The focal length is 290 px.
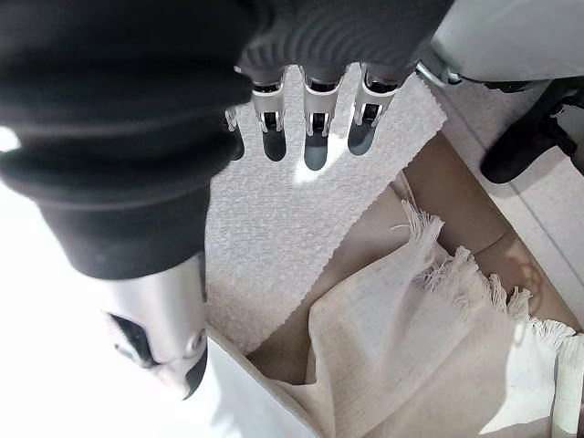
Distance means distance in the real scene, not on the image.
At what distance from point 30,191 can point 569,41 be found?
273 mm

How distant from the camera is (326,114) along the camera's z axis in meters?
0.148

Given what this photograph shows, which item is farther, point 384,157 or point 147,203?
point 384,157

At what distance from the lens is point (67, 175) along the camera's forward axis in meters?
0.065

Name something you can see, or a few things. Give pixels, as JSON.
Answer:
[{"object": "pale textured rug", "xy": [301, 229]}, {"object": "beige fringed throw", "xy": [429, 338]}]

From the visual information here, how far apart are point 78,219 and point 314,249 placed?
9.82 inches

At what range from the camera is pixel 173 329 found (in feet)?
0.273

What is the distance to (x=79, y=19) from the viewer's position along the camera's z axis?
0.232 feet

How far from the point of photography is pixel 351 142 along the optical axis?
0.167m

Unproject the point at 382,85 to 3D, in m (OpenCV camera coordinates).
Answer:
(0.041, -0.059, 0.116)

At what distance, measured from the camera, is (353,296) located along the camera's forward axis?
30.2 centimetres

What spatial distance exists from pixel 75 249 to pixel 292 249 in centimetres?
23.6

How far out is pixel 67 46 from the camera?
0.065 meters

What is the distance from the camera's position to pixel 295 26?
6.8cm

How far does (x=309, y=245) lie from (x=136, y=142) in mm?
250

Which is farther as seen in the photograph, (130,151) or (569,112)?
(569,112)

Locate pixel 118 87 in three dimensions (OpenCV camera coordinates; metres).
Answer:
(-0.032, -0.029, 0.057)

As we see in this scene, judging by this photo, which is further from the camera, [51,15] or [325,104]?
[325,104]
